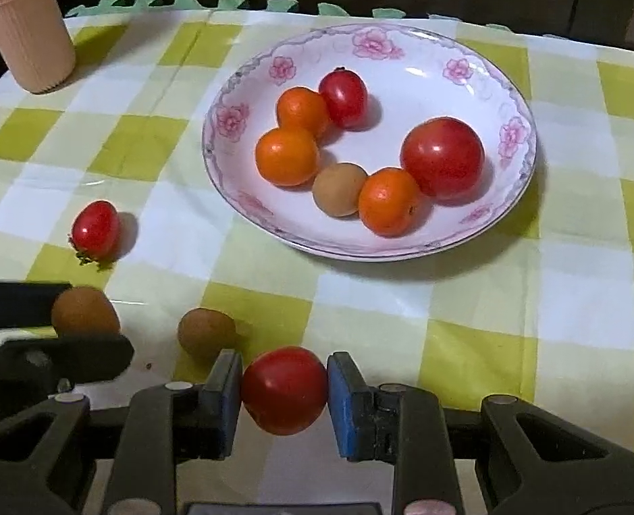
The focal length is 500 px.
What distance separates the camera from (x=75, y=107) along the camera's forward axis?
1.124ft

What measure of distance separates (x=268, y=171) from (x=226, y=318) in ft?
0.27

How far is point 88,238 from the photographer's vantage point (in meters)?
0.25

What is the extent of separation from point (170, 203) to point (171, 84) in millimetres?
117

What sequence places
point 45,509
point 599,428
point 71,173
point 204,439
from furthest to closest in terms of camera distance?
point 71,173
point 599,428
point 204,439
point 45,509

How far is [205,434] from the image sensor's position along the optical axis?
0.10 metres

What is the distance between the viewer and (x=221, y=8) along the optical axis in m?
0.40

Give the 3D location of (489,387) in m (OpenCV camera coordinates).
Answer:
(0.080, 0.059, 0.216)

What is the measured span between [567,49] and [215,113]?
0.880ft

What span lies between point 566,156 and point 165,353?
0.26m

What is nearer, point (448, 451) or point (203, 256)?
point (448, 451)

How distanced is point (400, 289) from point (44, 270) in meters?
0.20

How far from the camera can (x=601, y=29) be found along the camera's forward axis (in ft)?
1.06

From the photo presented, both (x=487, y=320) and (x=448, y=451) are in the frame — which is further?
(x=487, y=320)

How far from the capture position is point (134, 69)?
361 mm

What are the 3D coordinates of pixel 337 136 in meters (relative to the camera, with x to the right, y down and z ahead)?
(0.013, -0.072, 0.296)

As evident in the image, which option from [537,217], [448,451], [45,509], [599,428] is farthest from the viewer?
[537,217]

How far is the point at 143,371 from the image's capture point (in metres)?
0.23

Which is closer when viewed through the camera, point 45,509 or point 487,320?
point 45,509

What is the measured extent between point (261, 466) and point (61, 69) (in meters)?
0.34

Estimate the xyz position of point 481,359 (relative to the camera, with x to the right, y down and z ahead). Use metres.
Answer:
(0.077, 0.047, 0.224)

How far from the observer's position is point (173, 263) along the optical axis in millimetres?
265

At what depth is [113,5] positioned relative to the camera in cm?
42.4
